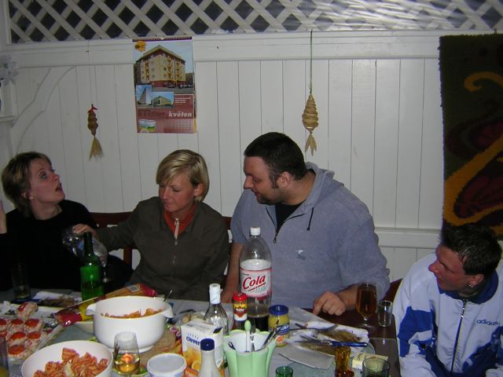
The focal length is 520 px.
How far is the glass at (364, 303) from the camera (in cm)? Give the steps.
Edges: (367, 283), (364, 328)
True size ≈ 15.0 cm
Size in pixels = √((367 - 364)² + (328 - 283)²) = 45 px
Depth = focal length · true size / size in pixels = 520 · 15.0 / 45 = 173.3 cm
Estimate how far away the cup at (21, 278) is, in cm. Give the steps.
Edges: (17, 261), (23, 300)
True size ≈ 15.3 cm
Size in pixels = √((23 - 17)² + (300 - 261)²) = 39 px
Depth = focal length · true size / size in pixels = 520 · 15.3 / 39 = 204.0 cm
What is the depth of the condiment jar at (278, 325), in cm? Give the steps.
Edges: (278, 304), (278, 346)
True size ≈ 13.3 cm
Size in pixels = 346 - 304 = 42 px
Depth = focal length · true size / size in pixels = 520 · 13.3 / 42 = 164.7 cm
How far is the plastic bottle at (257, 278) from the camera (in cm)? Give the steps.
Edges: (256, 226), (255, 328)
True size ≈ 33.7 cm
Size in pixels = √((256 - 255)² + (328 - 226)²) = 102 px
Depth = focal length · true size / size in pixels = 520 · 33.7 / 102 = 171.8 cm
